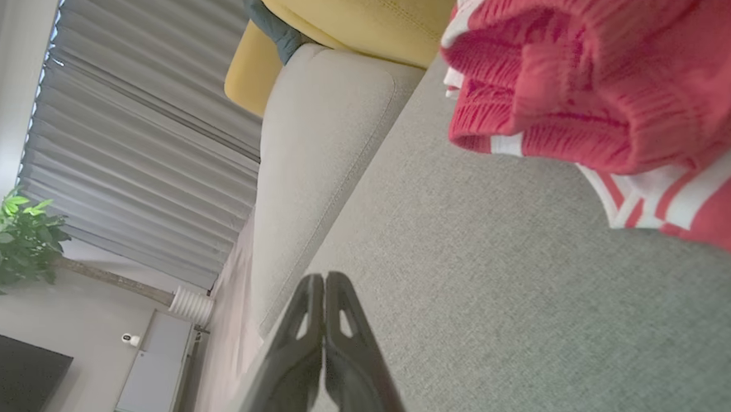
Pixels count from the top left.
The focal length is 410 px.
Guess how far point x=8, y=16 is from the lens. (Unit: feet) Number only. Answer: 10.0
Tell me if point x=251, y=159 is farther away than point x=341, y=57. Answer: Yes.
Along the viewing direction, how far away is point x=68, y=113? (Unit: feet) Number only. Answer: 11.2
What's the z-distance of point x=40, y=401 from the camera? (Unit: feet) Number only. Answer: 7.1
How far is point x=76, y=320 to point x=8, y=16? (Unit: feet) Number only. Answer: 8.2
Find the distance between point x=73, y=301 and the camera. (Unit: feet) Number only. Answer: 10.1
